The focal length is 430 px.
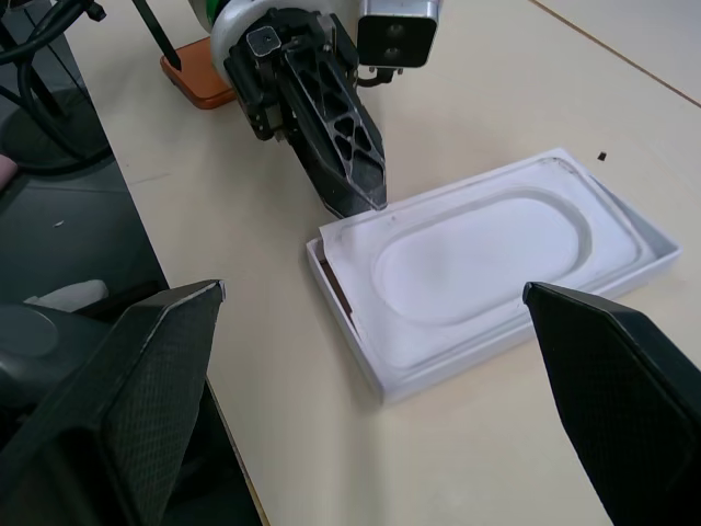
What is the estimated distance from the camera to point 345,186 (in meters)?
0.18

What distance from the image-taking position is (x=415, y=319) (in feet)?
0.68

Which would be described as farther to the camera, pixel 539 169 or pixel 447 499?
pixel 539 169

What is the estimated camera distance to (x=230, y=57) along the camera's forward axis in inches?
7.47

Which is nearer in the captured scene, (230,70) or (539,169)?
(230,70)

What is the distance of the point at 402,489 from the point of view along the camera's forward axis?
6.71 inches

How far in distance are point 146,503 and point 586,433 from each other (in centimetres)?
7.4

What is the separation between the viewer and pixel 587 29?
14.85 inches

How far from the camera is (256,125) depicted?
0.653 ft

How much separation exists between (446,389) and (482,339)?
29 mm

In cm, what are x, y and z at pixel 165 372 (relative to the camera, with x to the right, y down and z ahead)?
(-2.9, 1.8, 6.8)

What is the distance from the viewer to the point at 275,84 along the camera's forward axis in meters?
0.18

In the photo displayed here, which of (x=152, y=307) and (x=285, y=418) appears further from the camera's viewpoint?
(x=285, y=418)

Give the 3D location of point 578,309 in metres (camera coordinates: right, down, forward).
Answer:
(0.043, 0.009, 0.080)

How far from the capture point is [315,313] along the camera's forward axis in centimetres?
21.7

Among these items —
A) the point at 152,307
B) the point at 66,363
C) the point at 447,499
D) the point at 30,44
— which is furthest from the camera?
the point at 66,363

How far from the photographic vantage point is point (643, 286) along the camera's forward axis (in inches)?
8.46

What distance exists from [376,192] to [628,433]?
0.417 feet

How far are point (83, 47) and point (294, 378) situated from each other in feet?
1.17

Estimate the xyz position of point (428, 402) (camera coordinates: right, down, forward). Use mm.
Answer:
(36, 63, 189)

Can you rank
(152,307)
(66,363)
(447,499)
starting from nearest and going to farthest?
1. (152,307)
2. (447,499)
3. (66,363)

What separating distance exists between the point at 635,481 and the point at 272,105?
7.12 inches

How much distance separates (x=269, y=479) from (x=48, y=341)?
315 mm
